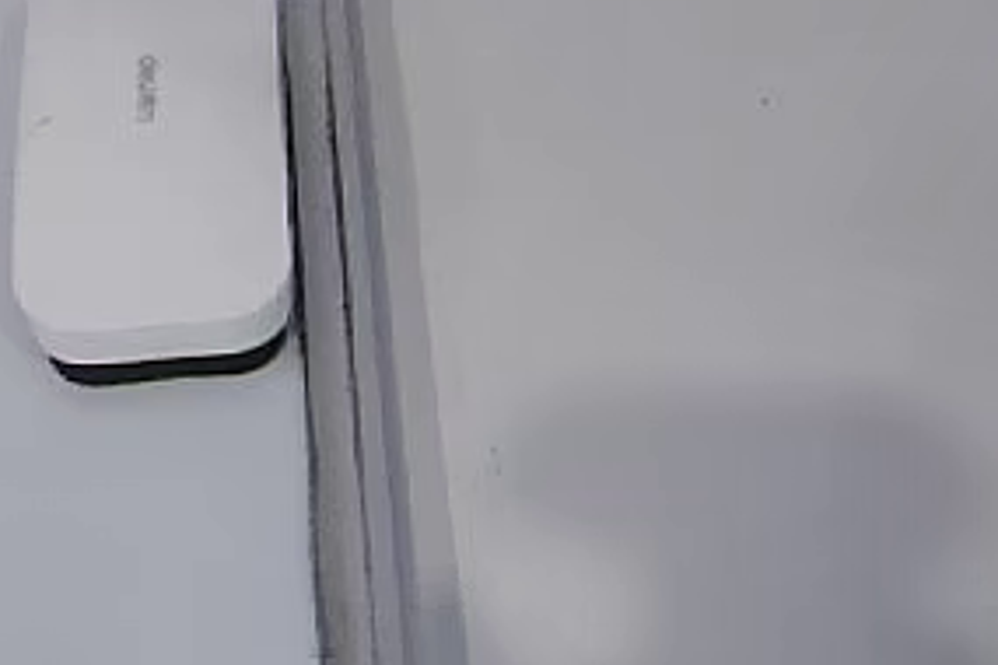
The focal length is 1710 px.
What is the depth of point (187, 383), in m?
0.392
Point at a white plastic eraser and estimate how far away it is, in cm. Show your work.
Pixel: (148, 162)
Opposite edges: (15, 168), (285, 168)
Apparent span = 285 - 15 = 270 px
Real span ≈ 6.4 cm
Distance from the camera = focal length * real span / apparent span = 1710 * 6.4 / 270 = 40.5 cm
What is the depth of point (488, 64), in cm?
46.3
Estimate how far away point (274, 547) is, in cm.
36.6
